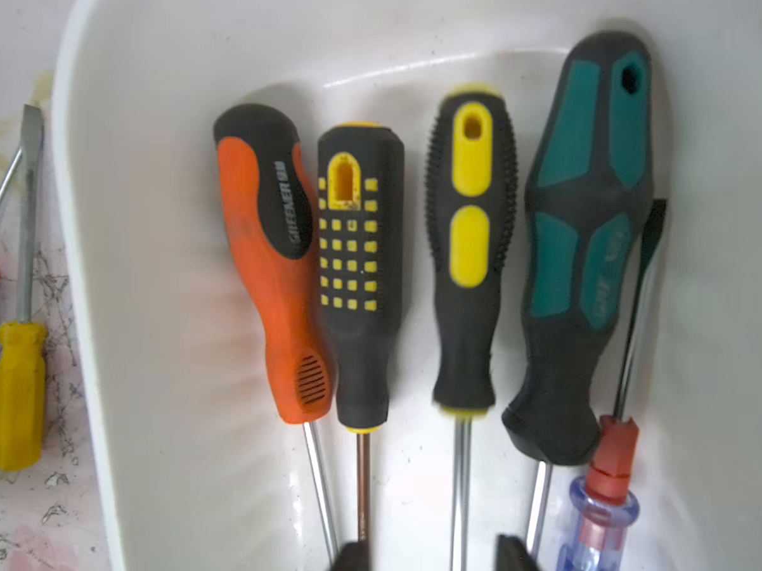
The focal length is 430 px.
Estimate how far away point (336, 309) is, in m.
0.14
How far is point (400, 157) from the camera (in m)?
0.13
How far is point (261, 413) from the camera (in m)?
0.16
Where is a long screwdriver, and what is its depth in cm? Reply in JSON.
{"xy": [469, 163], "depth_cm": 11.6}
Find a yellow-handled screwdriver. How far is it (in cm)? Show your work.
Pixel: (21, 364)
Edge pixels: (15, 469), (34, 107)
Apparent size = sqrt((34 - 15)^2 + (469 - 107)^2) = 362 px
True size ≈ 16.0 cm
Depth = focal length * true size / apparent size = 430 * 16.0 / 362 = 19.0 cm
